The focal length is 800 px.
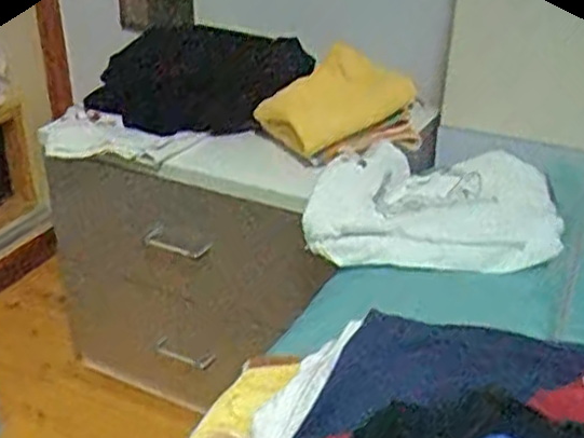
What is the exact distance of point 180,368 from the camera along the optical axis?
1.300m

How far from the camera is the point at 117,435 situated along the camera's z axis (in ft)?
4.667

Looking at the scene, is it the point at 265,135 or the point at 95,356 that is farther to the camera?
the point at 95,356

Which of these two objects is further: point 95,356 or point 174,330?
point 95,356

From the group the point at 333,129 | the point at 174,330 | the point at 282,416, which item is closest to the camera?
the point at 282,416

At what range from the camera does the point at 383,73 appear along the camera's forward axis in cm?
119.6

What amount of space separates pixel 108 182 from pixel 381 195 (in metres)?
0.541

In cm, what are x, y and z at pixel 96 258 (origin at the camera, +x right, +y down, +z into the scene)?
(-34.7, 7.0, 141.5)

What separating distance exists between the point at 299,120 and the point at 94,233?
0.458m

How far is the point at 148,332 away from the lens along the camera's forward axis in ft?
4.429

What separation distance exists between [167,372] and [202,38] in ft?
1.909

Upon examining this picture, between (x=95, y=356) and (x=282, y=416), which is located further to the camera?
(x=95, y=356)

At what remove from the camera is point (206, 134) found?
4.212ft

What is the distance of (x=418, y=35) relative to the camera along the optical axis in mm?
1223

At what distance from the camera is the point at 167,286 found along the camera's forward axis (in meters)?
1.300

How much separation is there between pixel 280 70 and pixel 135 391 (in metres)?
0.625

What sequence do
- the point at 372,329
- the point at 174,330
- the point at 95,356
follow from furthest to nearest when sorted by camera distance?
the point at 95,356, the point at 174,330, the point at 372,329

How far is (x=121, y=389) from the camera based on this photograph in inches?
56.54

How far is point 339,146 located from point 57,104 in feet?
2.787

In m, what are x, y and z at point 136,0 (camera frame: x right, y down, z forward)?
(-0.303, -0.426, 1.555)

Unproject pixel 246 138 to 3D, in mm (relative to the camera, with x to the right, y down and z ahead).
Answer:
(-71, -125, 1244)

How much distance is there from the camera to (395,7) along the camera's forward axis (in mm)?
1264

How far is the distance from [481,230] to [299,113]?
1.150 feet
